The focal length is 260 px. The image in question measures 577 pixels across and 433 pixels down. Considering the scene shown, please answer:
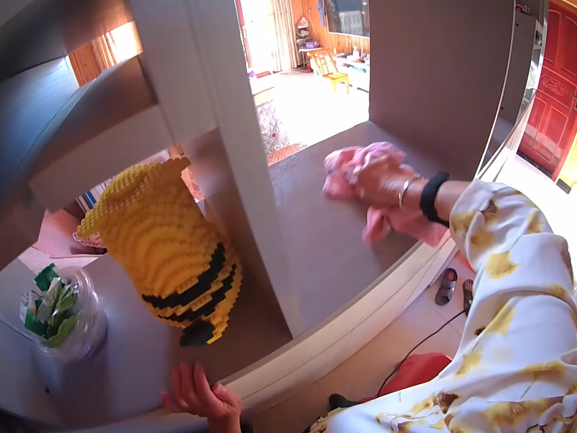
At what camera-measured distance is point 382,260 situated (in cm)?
38.0

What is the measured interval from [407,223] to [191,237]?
13.35 inches

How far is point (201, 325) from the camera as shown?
274 millimetres

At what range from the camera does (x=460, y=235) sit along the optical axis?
277mm

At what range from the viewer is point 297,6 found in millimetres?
3646

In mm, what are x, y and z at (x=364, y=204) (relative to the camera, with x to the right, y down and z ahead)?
(140, -21, 458)

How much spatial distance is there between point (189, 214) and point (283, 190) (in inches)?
10.98

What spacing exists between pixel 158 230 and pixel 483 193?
0.363 meters

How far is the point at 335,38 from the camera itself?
3562 mm

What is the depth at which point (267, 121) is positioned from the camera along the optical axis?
2.072m

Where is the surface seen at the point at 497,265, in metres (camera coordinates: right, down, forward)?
(0.199, 0.052, 0.179)

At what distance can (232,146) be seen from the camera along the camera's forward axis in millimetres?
99

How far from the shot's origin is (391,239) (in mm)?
397

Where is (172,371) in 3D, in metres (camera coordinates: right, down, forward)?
(-0.162, 0.225, 0.286)

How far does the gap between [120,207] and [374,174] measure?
0.377 metres

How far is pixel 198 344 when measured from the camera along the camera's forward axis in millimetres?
272
